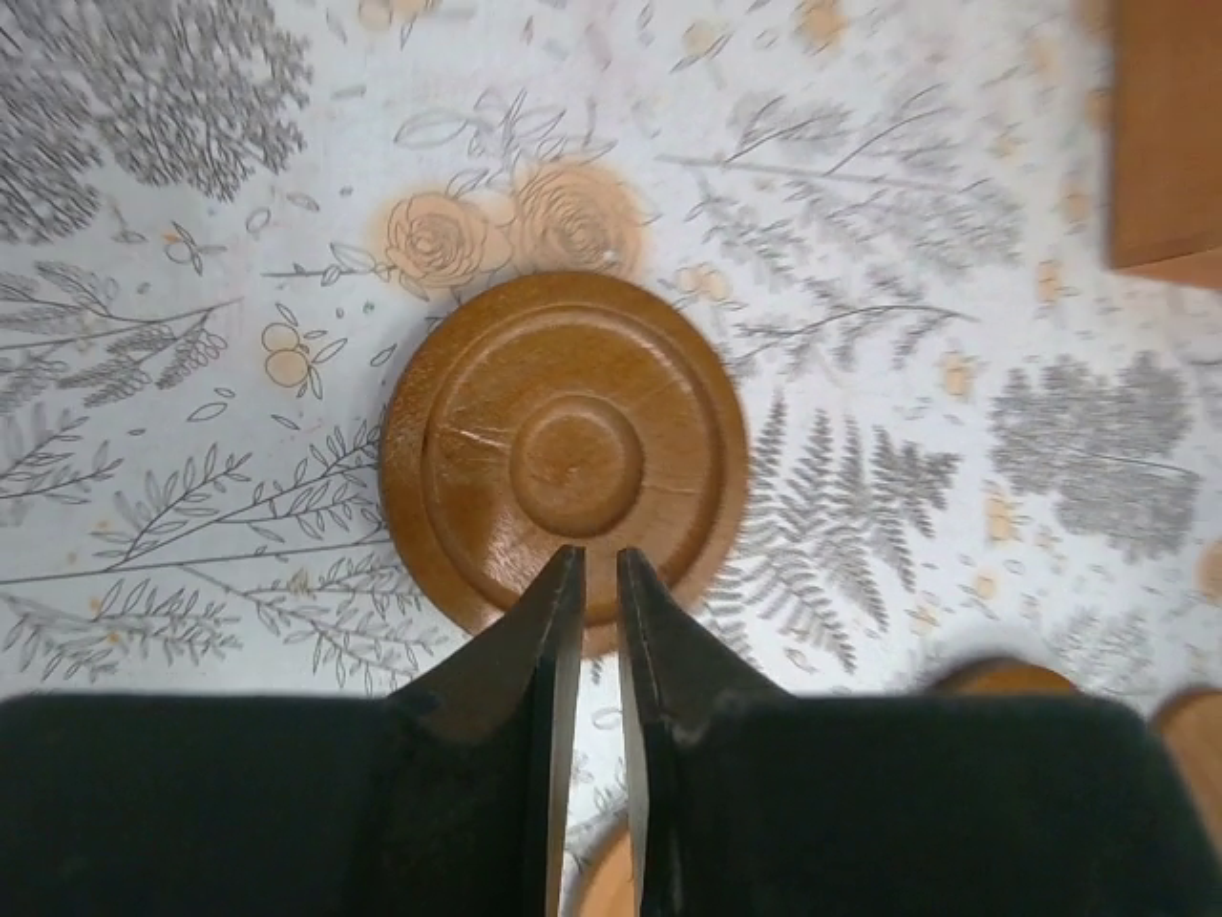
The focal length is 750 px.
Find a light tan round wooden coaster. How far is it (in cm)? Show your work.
Pixel: (566, 411)
Edge pixels: (386, 424), (745, 495)
Size in the image = sqrt((745 - 386)^2 + (495 - 424)^2) = 366 px
Actual size ≈ 10.6 cm
Distance from the camera = focal length * actual size / size in the image = 750 * 10.6 / 366 = 21.7 cm
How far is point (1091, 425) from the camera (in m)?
0.30
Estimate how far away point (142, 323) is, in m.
0.18
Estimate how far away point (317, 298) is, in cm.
19.2
